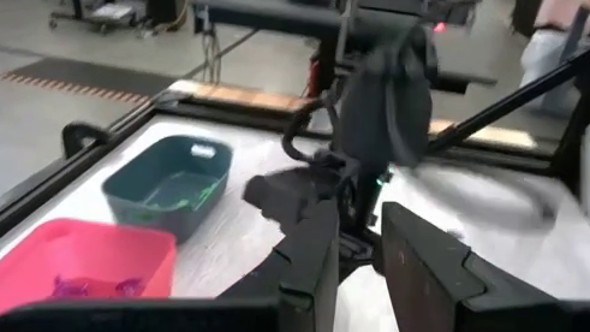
Question: Depth reading at the pink bin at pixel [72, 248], in mm? No need to be exact. Spell it out.
Answer: Three hundred sixty-six millimetres

Question: Right or left: which way to slide the gripper toward the pink bin?
Answer: Left

Question: wrist cam: the pink bin above or below the jaws' center line, how far
Report lengths in mm. No need to be exact. Spell it out.
Answer: Down by one hundred fifty-seven millimetres

